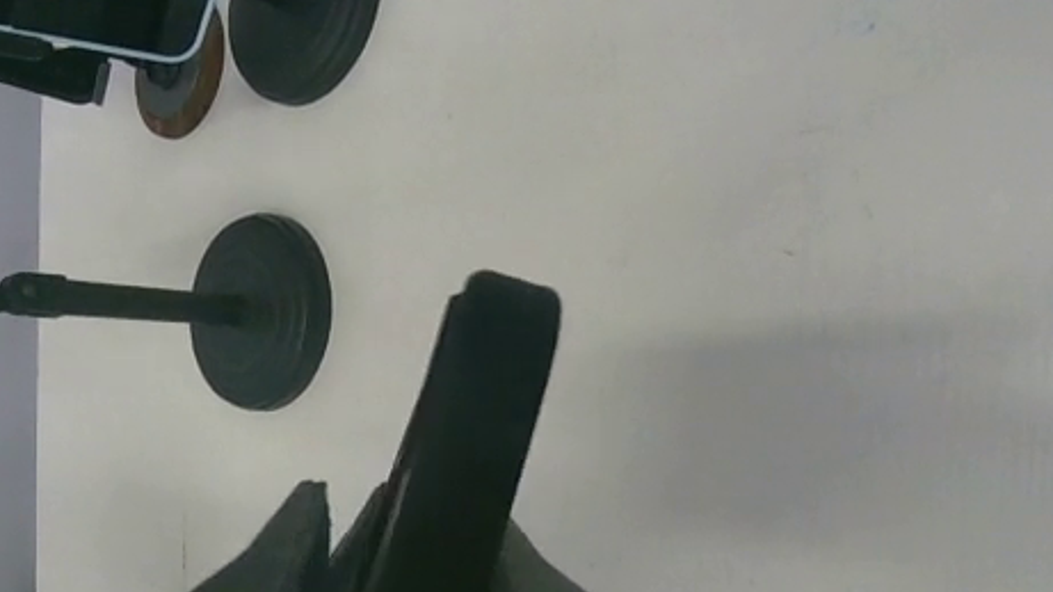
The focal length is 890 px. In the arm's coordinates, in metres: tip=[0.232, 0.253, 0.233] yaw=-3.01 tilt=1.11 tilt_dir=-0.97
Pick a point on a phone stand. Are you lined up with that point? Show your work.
Phone stand: pixel (256, 307)
Spot straight below the gripper: (830, 467)
Offset right in the picture ≈ -0.293 m
Offset up in the picture ≈ 0.082 m
Picture right, in the arm's axes = (cos(yaw), sin(yaw)) = (cos(-3.01), sin(-3.01)) = (-0.991, -0.131)
Picture up, in the arm's axes = (-sin(yaw), cos(yaw)) = (0.131, -0.991)
Move = offset right · picture right + offset up · picture up = -0.293 · (-0.991, -0.131) + 0.082 · (0.131, -0.991) = (0.301, -0.043) m
Target = tip + move = (0.232, 0.253) + (0.301, -0.043) = (0.533, 0.210) m
Distance to move = √(0.301² + (-0.043)²) = 0.304 m
Lined up (within 0.02 m)? 0.304 ≥ 0.02, so no
